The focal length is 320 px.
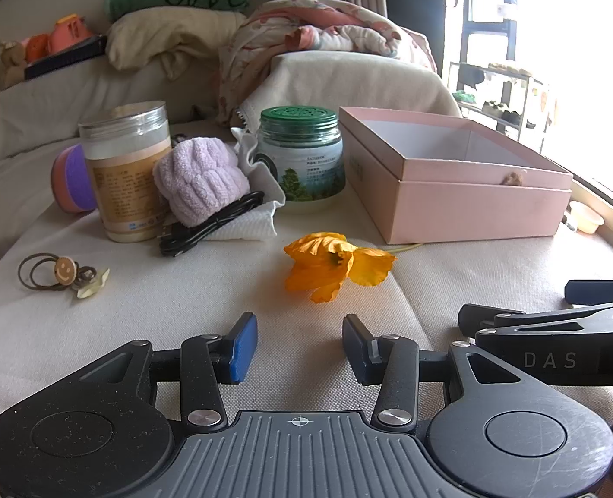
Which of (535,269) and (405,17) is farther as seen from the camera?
(405,17)

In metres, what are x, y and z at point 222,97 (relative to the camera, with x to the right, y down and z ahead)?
(-0.203, -0.371, 0.713)

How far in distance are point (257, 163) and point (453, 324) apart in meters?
0.186

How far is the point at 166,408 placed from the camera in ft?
0.411

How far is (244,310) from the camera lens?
0.184 meters

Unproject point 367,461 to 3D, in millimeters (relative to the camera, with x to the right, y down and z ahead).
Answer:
(11, 38, 48)

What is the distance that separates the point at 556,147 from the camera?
1.743m

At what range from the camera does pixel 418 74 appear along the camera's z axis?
41.3cm

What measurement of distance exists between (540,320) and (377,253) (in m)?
0.091

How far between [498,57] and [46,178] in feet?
10.187

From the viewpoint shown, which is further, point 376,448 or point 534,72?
point 534,72

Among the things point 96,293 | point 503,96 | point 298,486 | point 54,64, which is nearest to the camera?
point 298,486

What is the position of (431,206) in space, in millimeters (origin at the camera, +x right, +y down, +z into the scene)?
(92, -32, 225)

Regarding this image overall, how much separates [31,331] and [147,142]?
0.158m

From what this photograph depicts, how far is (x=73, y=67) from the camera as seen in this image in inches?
29.03

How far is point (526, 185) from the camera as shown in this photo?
225mm

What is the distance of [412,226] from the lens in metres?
0.233

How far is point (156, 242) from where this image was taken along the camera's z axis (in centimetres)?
23.9

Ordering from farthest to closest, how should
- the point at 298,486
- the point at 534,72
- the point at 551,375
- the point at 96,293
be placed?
the point at 534,72 → the point at 96,293 → the point at 551,375 → the point at 298,486

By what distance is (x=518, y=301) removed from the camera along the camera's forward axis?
19.0 cm

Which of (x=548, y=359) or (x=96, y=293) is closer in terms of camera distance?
(x=548, y=359)

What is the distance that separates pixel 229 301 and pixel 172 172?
9.4 centimetres

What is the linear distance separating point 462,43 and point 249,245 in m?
3.406
